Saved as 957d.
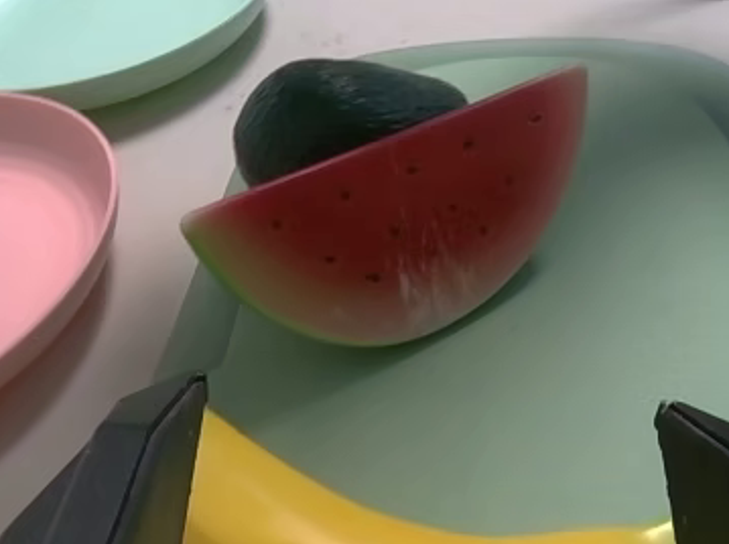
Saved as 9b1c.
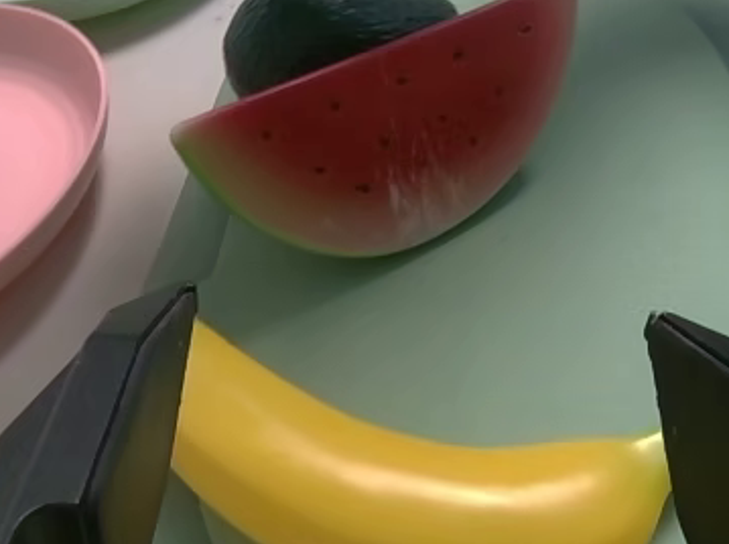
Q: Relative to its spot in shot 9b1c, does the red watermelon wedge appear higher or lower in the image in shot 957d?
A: Lower.
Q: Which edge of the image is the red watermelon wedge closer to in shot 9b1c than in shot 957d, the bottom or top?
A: Top.
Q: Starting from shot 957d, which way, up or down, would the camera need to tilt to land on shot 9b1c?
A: Down.
